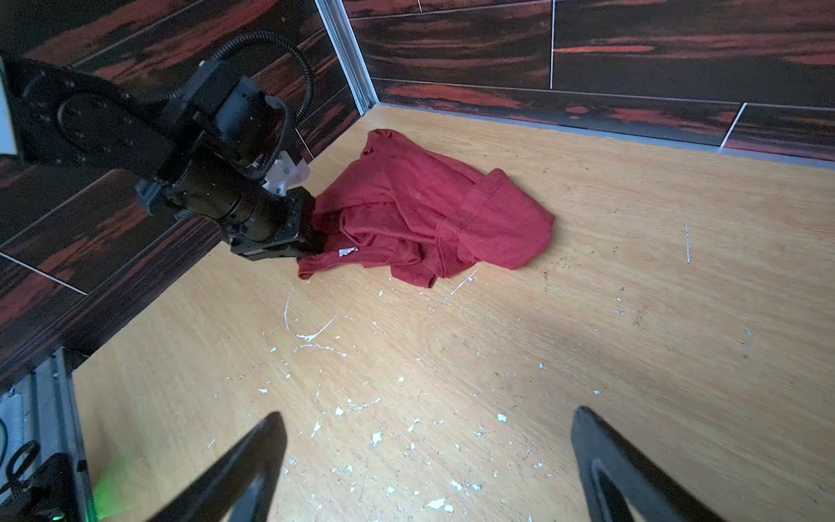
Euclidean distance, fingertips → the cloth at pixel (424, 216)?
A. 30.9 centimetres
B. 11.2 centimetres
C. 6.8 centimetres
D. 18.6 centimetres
A
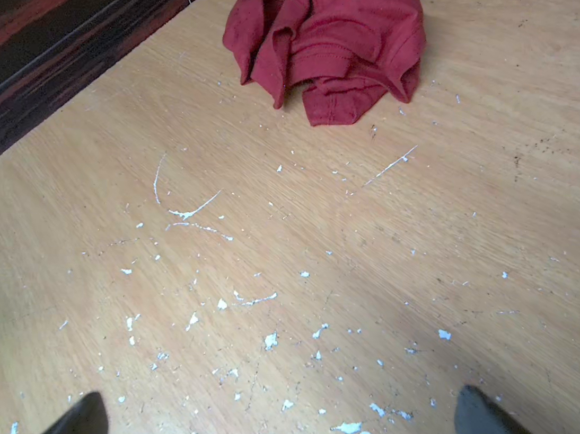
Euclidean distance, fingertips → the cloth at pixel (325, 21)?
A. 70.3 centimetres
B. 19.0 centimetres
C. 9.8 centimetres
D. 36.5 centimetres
D
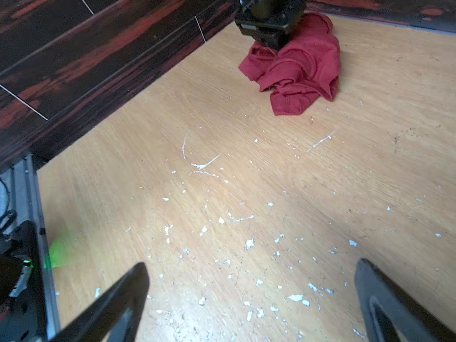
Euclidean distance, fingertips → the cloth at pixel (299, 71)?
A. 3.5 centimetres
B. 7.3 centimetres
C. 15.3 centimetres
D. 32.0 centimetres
D
